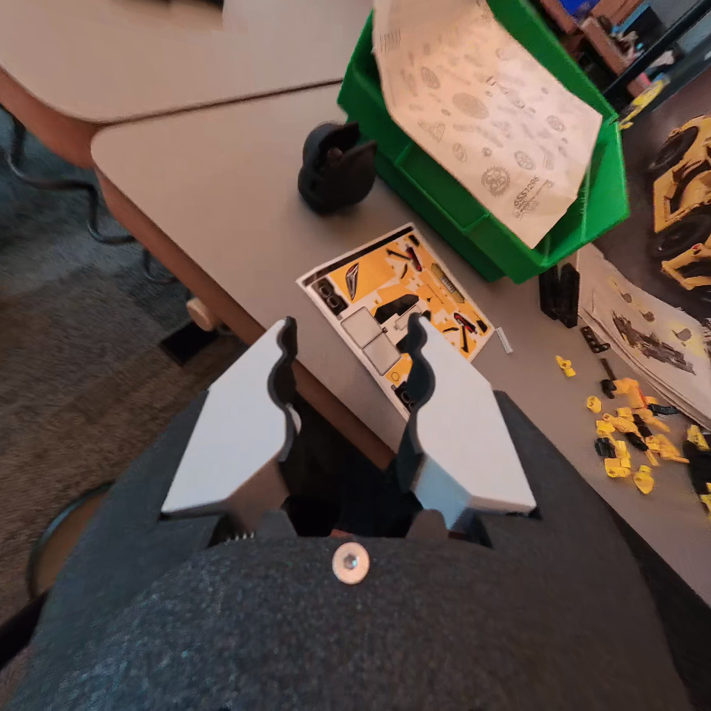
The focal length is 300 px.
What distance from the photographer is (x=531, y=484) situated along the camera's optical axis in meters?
0.066

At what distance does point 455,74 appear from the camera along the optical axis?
0.242 m

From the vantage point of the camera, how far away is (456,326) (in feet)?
0.777

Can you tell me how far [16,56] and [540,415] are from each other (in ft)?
1.286

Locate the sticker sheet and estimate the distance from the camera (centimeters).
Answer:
(396,304), 21.4 centimeters

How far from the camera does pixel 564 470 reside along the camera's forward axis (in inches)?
2.73

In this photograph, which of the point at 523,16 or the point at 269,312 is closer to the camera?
the point at 269,312

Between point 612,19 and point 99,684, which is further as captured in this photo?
point 612,19

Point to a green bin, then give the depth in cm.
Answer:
(442, 200), 23.0 cm

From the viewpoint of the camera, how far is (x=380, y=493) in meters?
0.182

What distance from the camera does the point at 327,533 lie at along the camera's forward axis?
18.3 centimetres

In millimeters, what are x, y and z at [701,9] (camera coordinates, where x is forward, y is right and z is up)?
(923, 1071, 1071)

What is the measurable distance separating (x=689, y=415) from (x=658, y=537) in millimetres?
213

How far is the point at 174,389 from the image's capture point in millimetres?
737

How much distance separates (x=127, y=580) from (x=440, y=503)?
6.1cm

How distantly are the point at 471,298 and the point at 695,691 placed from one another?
0.933 feet

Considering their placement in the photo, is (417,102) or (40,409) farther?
(40,409)

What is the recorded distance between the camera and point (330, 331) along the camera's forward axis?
18.0cm

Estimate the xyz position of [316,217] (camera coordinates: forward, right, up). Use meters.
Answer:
(0.207, -0.027, 0.096)
